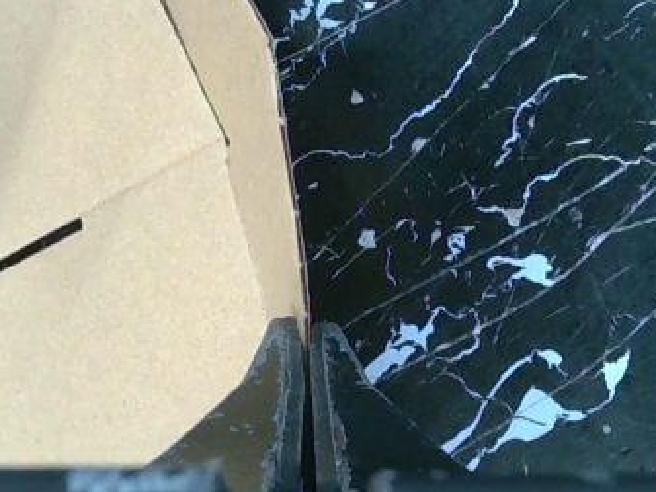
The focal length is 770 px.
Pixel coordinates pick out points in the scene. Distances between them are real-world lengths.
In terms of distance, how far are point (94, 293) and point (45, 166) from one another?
1.72 inches

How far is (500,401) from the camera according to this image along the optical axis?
0.833 ft

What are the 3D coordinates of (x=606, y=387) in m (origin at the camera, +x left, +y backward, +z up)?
(-0.089, -0.247, -0.045)

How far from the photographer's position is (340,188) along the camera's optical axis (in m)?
0.264

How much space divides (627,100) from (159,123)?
0.148 metres

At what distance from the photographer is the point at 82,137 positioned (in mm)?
235

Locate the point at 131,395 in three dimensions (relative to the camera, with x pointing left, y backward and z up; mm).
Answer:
(63, -244, -48)

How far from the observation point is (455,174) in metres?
0.256

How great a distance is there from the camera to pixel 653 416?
24.4 cm

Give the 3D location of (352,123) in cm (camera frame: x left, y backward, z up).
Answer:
(-0.8, -26.3, 4.2)

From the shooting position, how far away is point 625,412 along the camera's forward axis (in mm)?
246

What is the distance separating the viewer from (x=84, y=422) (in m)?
0.253

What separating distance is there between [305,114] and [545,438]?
0.135 metres

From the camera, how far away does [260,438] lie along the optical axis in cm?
8.8

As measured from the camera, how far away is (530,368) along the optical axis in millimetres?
252

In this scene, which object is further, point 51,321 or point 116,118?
point 51,321

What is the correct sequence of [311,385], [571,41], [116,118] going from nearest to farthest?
[311,385]
[116,118]
[571,41]

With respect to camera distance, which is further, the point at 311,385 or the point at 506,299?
the point at 506,299

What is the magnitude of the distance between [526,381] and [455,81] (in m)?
0.102

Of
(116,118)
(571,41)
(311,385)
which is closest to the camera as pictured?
(311,385)

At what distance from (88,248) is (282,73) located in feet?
0.295

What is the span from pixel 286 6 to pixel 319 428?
0.205 m

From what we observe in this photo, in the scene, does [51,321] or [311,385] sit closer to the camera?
[311,385]
